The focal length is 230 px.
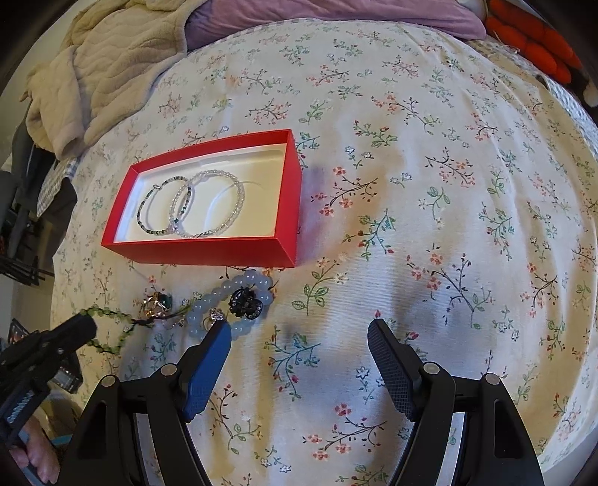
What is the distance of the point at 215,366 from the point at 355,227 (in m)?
0.139

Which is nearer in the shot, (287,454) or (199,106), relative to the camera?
(287,454)

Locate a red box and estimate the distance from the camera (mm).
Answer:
(209,252), 156 mm

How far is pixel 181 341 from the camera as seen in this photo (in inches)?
6.97

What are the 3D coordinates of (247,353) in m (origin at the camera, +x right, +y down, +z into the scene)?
(-0.041, 0.070, 0.165)

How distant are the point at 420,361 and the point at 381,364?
0.021 meters

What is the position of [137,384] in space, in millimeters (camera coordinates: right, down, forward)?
(-62, 46, 62)

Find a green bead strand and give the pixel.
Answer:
[111,329]

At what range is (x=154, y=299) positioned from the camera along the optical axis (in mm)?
176

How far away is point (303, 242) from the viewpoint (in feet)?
0.604

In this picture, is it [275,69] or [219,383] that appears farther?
[275,69]

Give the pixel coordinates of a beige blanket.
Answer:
(93, 75)

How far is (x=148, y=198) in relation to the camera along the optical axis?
0.605 ft

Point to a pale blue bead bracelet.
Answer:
(250, 276)

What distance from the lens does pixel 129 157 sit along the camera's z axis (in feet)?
0.925

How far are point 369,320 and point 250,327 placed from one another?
0.090 metres

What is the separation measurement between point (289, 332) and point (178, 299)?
4.28 inches

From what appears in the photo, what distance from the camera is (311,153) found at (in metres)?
0.210

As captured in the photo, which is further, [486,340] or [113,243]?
[113,243]

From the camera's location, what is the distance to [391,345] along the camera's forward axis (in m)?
0.087

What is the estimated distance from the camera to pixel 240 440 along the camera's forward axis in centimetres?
13.7
